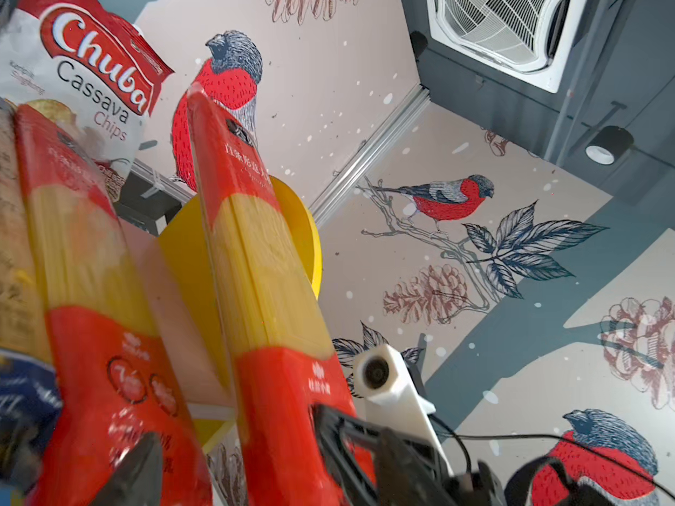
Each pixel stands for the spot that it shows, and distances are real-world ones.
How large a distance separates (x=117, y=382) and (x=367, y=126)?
83.1 centimetres

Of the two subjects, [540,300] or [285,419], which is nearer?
[285,419]

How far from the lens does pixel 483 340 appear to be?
0.760 metres

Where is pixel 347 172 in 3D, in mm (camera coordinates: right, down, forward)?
(17, -187, 918)

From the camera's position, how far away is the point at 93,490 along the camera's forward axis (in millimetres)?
103

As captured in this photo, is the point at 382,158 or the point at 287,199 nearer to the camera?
the point at 287,199

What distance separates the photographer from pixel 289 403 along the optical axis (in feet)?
0.512

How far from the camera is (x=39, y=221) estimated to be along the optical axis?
0.159 meters

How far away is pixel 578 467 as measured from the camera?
0.686m

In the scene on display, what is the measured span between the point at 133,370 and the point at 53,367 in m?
0.033

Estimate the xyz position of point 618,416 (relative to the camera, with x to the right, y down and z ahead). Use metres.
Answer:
(0.431, 0.240, 0.687)

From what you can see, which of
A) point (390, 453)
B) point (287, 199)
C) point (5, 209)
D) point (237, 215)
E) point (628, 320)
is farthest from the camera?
point (628, 320)

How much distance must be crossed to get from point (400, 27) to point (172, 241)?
65.0 centimetres

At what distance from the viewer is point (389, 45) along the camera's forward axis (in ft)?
2.502

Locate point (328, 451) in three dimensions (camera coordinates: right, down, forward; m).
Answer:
(-0.005, 0.079, 0.161)

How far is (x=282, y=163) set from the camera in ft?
2.469

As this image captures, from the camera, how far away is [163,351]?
18.3 centimetres

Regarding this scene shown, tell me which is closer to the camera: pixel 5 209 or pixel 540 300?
pixel 5 209

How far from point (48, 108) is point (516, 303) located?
785 millimetres

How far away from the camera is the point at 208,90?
52.9 centimetres

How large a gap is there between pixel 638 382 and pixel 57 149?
2.788 feet

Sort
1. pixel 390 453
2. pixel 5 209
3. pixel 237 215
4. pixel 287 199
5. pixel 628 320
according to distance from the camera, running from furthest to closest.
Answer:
pixel 628 320 > pixel 287 199 > pixel 237 215 > pixel 5 209 > pixel 390 453

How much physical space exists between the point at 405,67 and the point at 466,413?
676 mm
